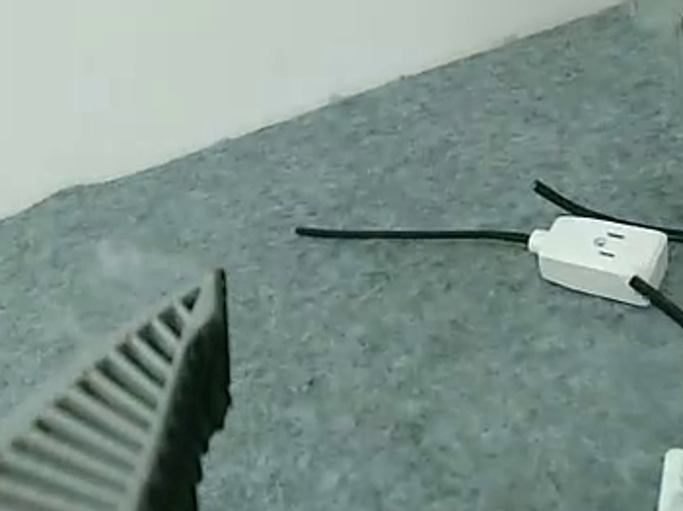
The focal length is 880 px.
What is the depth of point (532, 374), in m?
0.358
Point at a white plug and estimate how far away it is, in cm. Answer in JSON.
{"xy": [588, 255], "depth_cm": 37.8}
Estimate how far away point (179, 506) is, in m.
0.096
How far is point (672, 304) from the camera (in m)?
0.364
